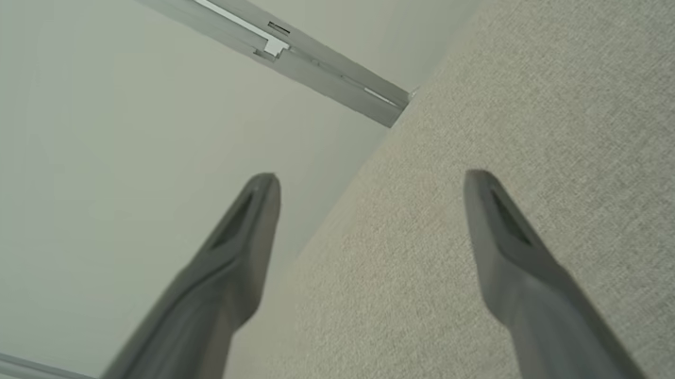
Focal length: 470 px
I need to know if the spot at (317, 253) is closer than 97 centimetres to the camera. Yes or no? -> Yes
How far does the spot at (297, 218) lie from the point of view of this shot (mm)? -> About 924 millimetres
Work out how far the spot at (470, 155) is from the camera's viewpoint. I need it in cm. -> About 30.5 centimetres
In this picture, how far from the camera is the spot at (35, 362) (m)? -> About 1.135 metres
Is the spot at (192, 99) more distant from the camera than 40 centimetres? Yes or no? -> Yes
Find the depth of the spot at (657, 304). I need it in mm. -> About 168 millimetres
